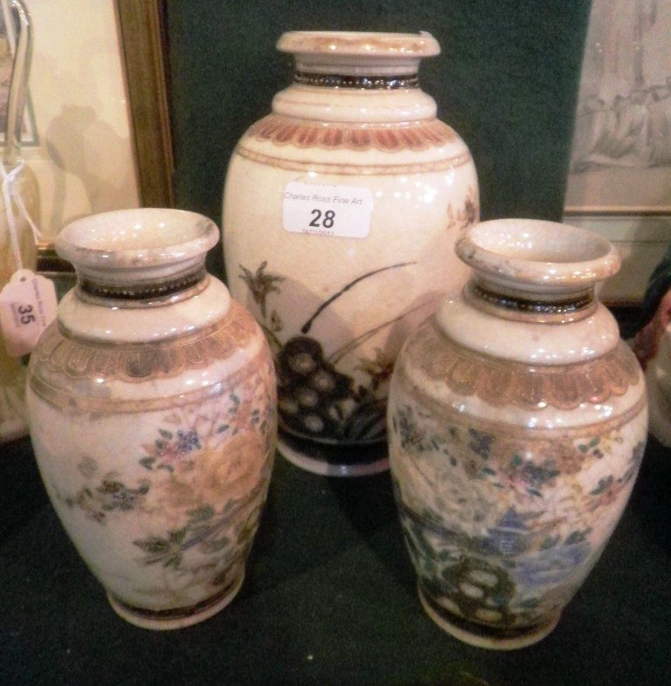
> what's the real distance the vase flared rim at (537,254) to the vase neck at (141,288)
~19.9 cm.
